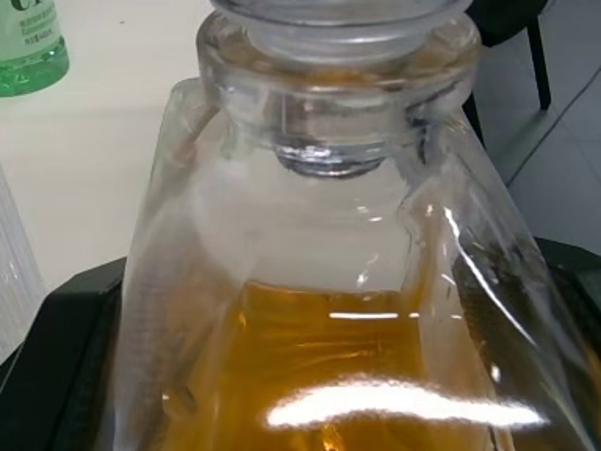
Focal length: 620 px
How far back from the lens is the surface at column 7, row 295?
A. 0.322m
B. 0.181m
B
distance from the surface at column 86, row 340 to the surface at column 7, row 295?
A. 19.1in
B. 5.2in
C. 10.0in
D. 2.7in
B
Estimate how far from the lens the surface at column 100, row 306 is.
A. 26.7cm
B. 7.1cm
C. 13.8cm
B
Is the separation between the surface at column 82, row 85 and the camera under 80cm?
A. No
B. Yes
B
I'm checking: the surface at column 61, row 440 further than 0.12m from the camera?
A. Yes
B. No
B
